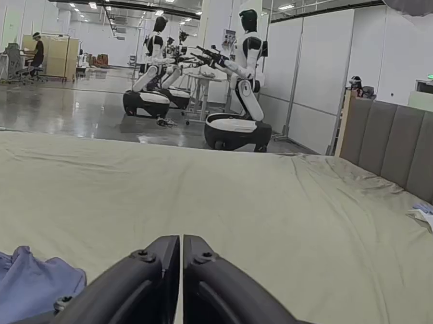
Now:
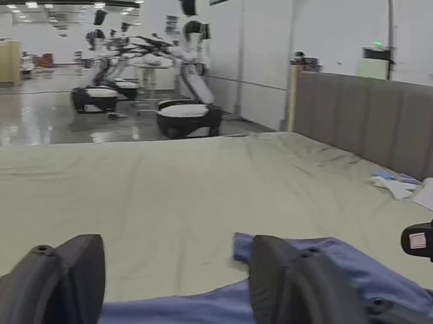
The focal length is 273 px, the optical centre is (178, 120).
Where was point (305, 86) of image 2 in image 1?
[358, 112]
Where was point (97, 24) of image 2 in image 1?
[157, 31]
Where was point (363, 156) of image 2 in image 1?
[406, 188]
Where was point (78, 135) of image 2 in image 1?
[126, 136]
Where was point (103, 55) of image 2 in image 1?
[159, 62]
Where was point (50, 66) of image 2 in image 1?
[104, 66]
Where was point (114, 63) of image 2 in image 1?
[169, 71]
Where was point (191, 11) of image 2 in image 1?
[251, 27]
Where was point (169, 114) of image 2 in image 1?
[219, 127]
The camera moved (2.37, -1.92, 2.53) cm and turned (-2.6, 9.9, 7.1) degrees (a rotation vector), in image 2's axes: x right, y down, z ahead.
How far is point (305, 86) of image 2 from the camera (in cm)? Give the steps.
In image 1: (358, 112)
Lens distortion: too large to triangulate
Depth ~ 134.1 cm
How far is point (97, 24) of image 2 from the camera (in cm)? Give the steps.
In image 1: (157, 31)
Lens distortion: too large to triangulate
Depth ~ 387.9 cm
